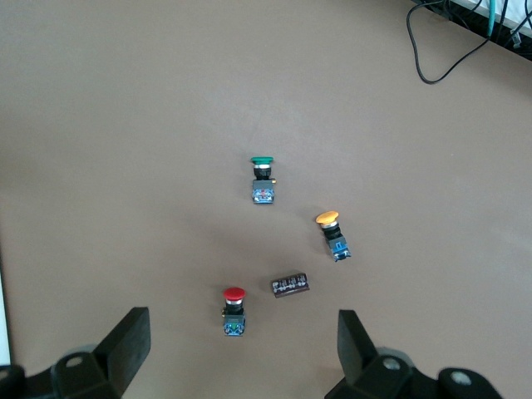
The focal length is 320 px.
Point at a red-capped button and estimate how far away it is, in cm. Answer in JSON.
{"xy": [233, 294], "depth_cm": 55.3}
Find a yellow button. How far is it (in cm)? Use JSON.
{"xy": [329, 216], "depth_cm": 53.2}
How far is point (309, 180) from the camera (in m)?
0.562
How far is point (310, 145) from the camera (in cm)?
55.7
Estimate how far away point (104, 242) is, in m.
0.574
